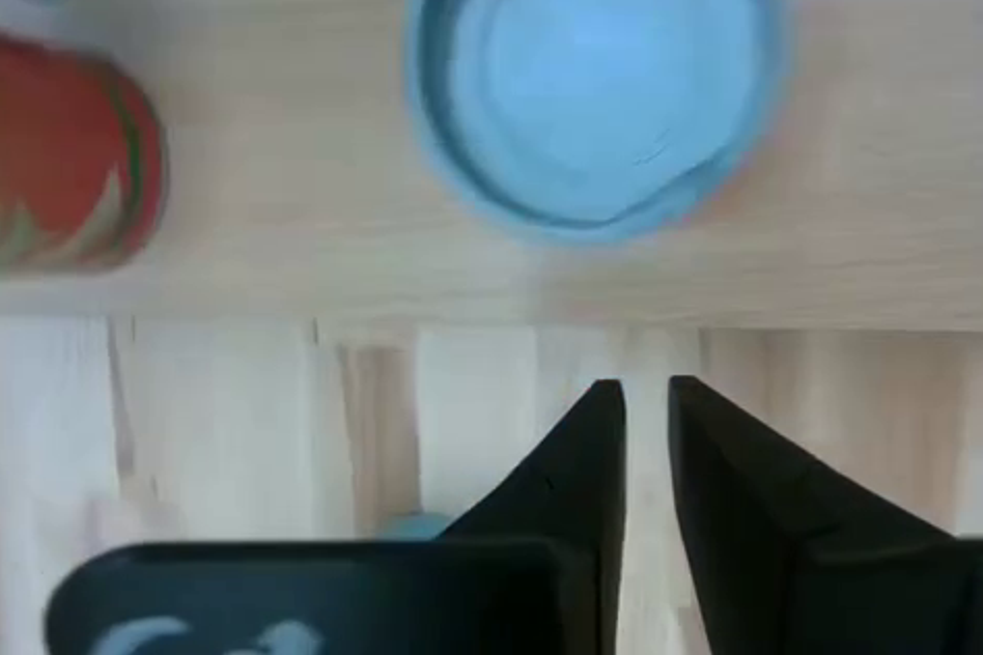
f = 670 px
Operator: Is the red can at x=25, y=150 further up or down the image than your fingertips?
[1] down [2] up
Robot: [2]
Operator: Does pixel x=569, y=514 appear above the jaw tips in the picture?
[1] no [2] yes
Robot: [1]
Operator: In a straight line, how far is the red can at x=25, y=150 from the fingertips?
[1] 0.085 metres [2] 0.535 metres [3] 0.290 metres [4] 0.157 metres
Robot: [4]
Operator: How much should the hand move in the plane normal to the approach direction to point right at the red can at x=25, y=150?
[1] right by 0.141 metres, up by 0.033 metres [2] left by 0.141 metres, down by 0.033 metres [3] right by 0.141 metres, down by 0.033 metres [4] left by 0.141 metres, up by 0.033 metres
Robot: [4]
